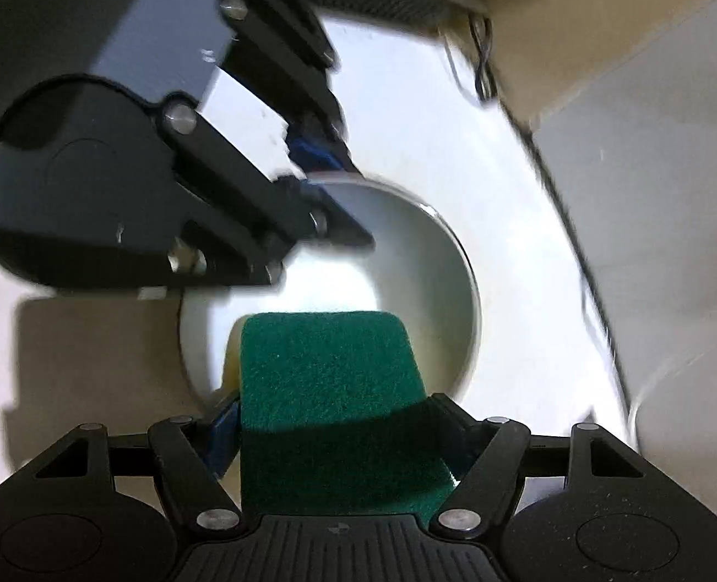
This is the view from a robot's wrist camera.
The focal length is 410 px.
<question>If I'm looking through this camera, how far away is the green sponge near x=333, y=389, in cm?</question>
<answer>12.0 centimetres</answer>
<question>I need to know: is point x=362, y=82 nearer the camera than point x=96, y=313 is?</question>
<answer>no</answer>
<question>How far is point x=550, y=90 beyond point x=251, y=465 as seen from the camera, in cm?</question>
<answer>24.8 centimetres</answer>
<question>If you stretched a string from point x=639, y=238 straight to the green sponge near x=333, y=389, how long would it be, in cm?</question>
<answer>34.3 centimetres</answer>
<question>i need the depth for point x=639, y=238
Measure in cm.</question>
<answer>31.6 centimetres</answer>
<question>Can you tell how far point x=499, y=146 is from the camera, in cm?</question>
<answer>39.2 centimetres</answer>
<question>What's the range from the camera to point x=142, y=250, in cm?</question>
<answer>6.9 centimetres</answer>
